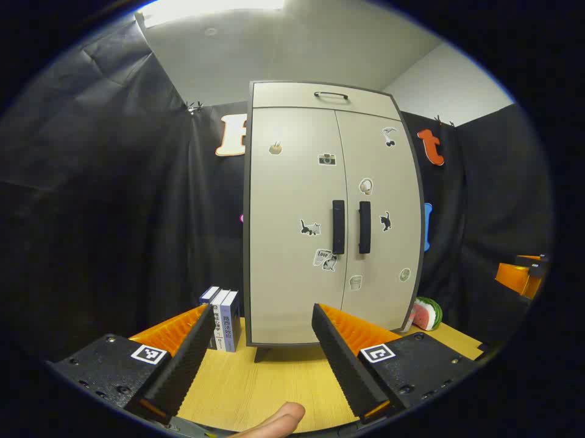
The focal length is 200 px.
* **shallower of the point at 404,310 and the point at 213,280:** the point at 404,310
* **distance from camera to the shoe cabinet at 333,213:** 44.6 cm
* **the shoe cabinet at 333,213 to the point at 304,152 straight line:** 19.2 cm
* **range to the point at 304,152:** 47.8 cm
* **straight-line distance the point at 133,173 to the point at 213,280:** 66.7 cm
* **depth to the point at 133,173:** 45.7 cm
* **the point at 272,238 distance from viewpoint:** 45.9 cm
